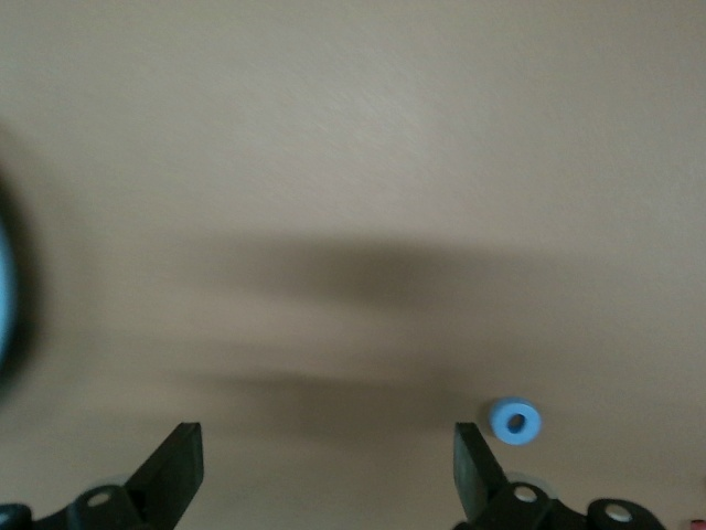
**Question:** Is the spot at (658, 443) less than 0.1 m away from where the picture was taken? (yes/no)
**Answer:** No

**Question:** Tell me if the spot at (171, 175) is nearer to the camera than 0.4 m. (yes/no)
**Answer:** Yes

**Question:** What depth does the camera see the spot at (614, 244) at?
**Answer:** 0.216 m

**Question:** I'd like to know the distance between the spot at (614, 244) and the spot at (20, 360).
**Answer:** 0.321 m

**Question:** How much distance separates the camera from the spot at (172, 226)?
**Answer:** 0.218 m

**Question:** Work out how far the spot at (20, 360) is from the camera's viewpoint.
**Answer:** 0.231 m

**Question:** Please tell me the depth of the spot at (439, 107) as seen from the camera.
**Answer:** 0.206 m

